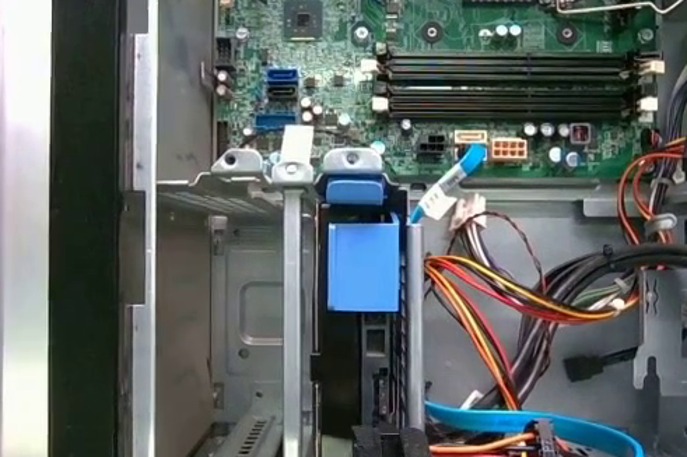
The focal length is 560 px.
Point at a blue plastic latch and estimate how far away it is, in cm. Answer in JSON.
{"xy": [364, 250], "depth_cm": 16.5}
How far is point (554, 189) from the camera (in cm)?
31.5
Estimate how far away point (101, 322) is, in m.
0.149
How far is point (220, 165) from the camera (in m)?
0.165
